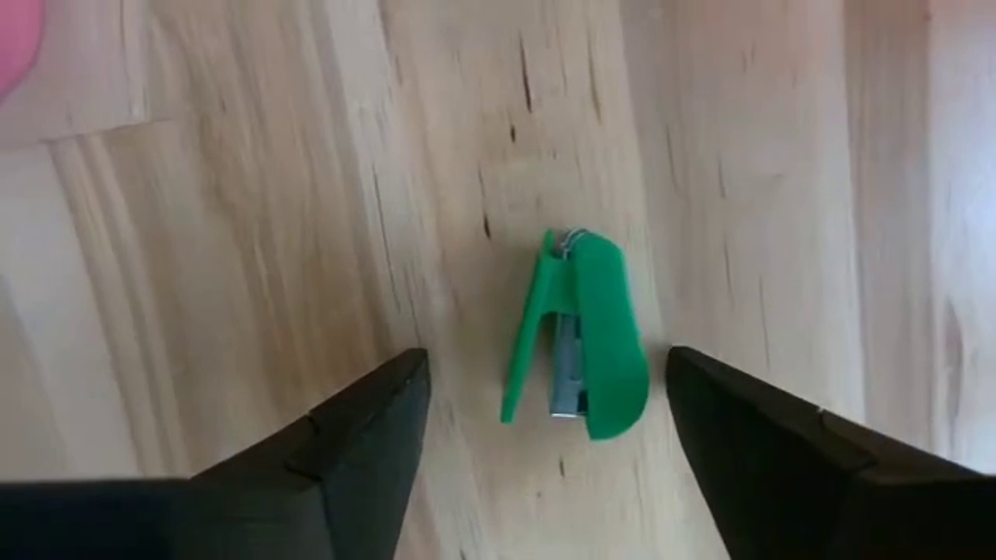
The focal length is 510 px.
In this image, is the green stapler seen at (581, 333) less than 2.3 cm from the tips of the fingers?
yep

